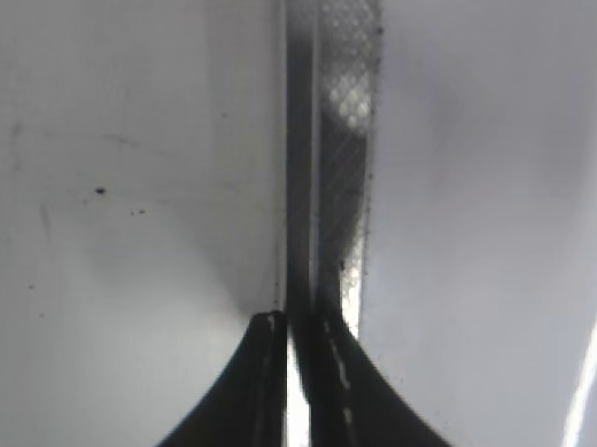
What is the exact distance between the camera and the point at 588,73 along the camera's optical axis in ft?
0.362

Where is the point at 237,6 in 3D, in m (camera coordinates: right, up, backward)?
(-0.011, 0.039, -0.099)

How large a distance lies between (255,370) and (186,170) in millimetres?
42

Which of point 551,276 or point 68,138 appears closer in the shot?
point 68,138

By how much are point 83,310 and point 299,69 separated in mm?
68

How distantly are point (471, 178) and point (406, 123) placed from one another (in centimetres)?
1.9

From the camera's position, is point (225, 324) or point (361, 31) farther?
point (225, 324)

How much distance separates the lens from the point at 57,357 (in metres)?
0.126

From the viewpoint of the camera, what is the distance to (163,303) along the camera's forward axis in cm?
12.2

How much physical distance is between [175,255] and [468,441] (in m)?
0.089

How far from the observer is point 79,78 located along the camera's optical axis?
0.331 ft

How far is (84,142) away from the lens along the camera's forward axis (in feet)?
0.347

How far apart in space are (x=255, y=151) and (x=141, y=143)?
0.022m

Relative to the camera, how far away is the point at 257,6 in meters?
0.100

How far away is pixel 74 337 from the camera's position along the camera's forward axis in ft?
0.407

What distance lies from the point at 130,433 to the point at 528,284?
10.0cm

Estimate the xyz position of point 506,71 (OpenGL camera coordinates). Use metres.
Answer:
(0.040, 0.029, -0.109)

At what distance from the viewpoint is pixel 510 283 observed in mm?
129

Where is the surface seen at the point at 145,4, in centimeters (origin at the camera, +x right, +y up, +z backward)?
(-2.7, 3.8, -9.7)

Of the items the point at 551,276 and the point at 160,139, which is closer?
the point at 160,139

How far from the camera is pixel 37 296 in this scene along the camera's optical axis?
119mm
